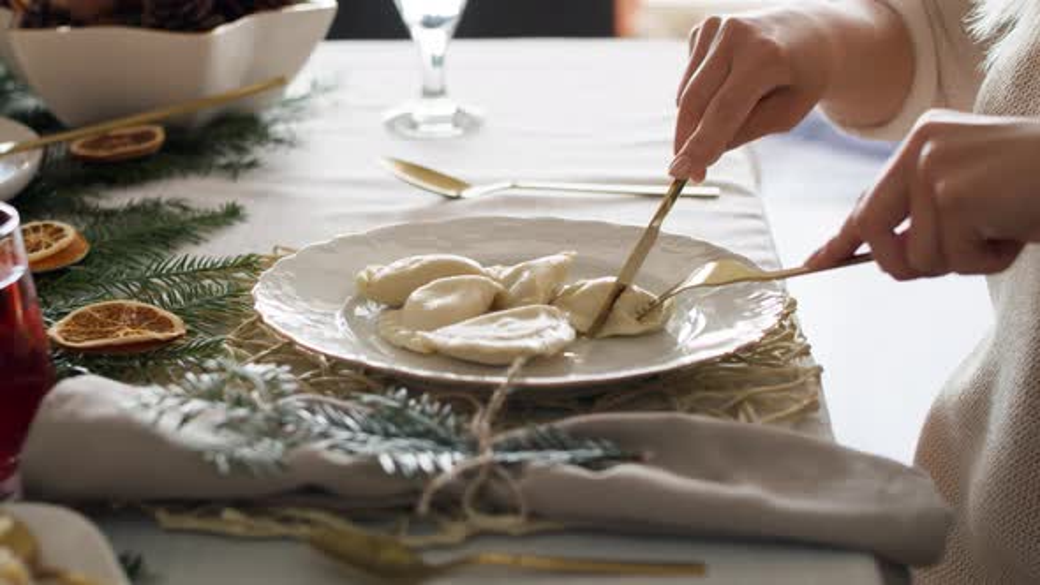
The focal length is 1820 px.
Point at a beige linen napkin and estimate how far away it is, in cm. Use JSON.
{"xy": [610, 497], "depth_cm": 75.0}
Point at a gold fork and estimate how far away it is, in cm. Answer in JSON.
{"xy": [742, 275], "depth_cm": 90.8}
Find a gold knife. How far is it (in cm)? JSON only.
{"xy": [637, 256], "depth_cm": 95.8}
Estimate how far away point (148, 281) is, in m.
0.99
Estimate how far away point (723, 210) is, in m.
1.12
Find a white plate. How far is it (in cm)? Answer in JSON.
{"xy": [355, 339], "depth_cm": 88.0}
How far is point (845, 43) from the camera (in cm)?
113.6
